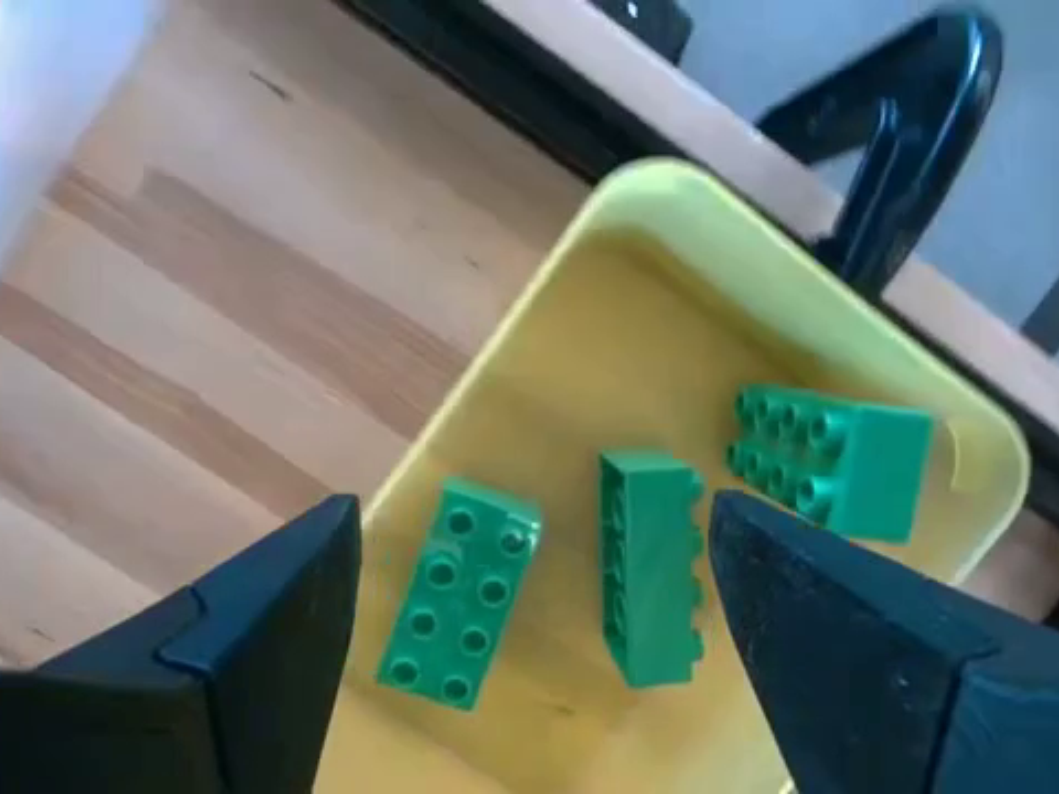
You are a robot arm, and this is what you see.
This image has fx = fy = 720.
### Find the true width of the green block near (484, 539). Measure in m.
0.031 m.

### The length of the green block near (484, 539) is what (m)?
0.065 m.

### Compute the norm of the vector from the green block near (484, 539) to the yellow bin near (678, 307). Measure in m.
0.094 m.

